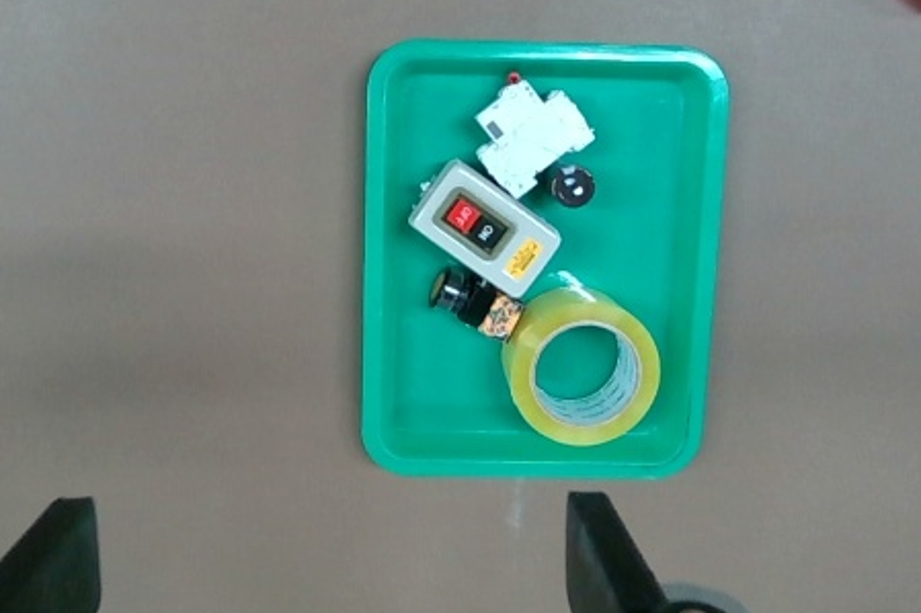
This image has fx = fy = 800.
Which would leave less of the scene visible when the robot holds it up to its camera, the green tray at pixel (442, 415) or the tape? the green tray
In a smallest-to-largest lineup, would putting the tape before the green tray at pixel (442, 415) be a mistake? no
